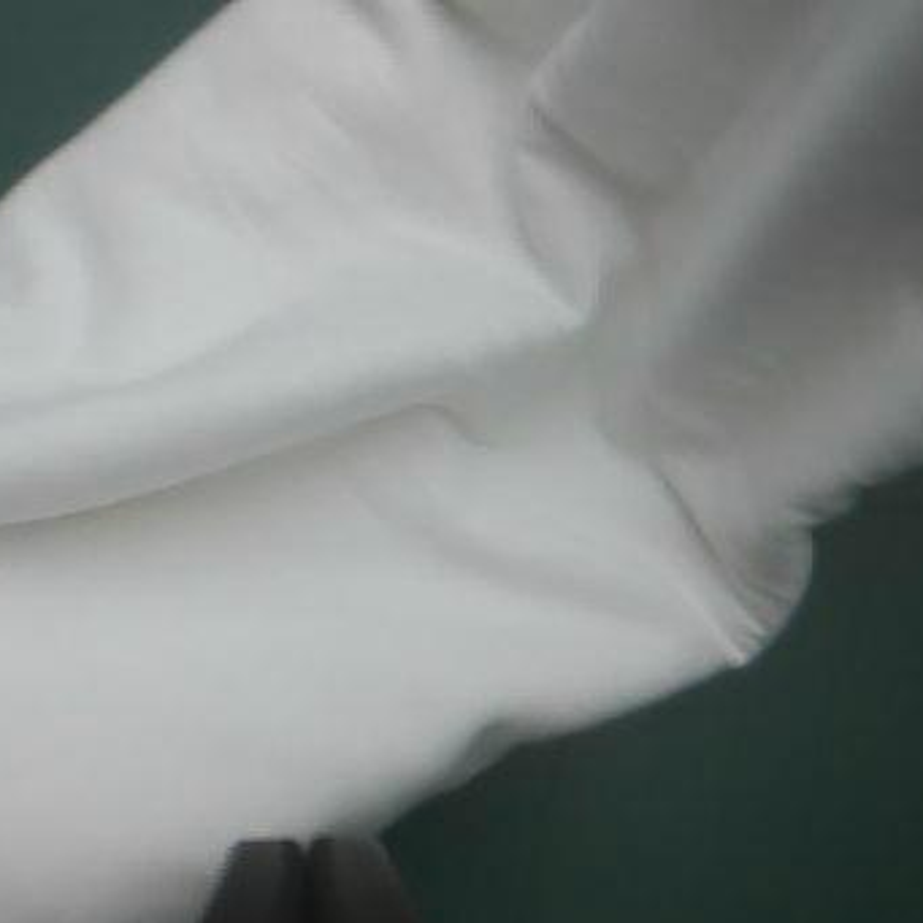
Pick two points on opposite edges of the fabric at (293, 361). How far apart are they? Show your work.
Actual size ≈ 14.7 cm
Opposite edges: (121, 100), (539, 735)
Size in pixels = √((539 - 121)² + (735 - 100)²) = 760 px
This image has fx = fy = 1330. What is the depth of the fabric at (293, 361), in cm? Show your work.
Depth = focal length × actual size / size in pixels = 1330 × 14.7 / 760 = 25.7 cm
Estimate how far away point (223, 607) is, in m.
0.246
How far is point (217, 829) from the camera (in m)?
0.234
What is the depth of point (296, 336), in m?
0.248
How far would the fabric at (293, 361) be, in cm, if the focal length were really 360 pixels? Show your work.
Depth = focal length × actual size / size in pixels = 360 × 14.7 / 760 = 7.0 cm
